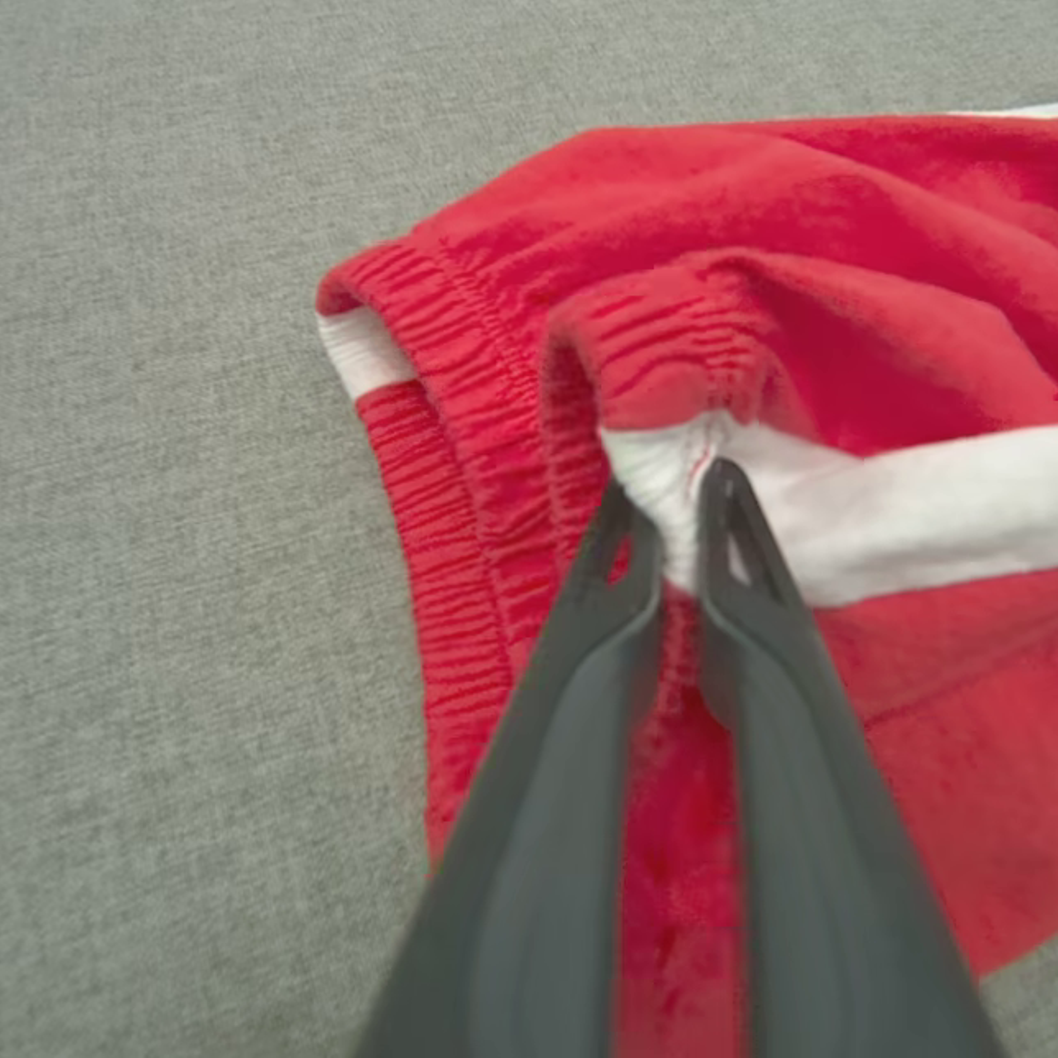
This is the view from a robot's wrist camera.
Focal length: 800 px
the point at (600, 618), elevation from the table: 65 mm
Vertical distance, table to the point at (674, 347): 61 mm
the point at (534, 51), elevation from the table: 0 mm
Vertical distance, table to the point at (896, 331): 53 mm
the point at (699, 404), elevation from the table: 58 mm
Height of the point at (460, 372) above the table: 27 mm
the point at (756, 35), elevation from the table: 0 mm
